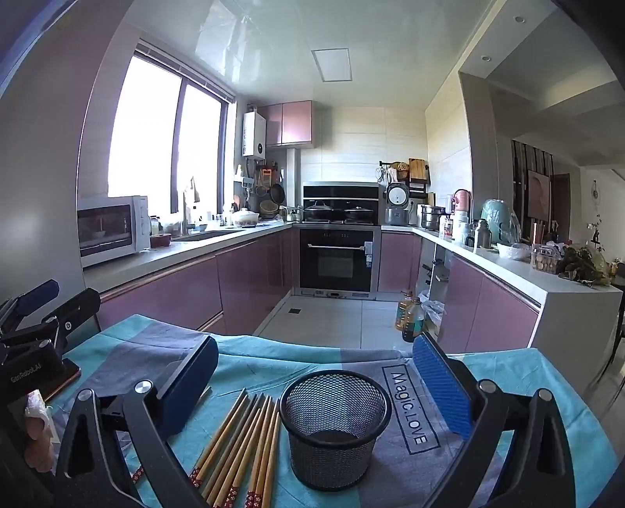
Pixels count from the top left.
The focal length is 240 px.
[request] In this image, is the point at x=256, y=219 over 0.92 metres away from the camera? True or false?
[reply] true
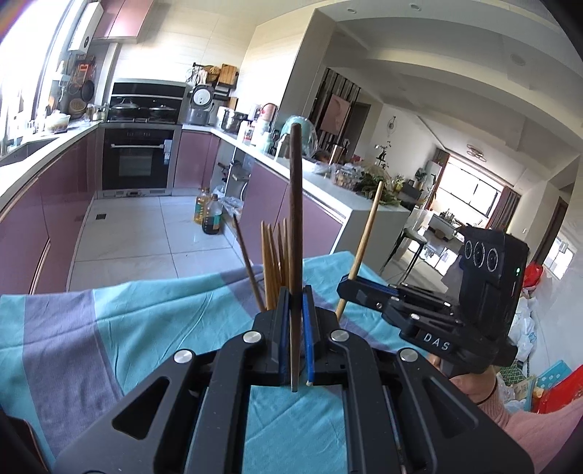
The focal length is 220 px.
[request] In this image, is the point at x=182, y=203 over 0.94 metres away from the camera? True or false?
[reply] true
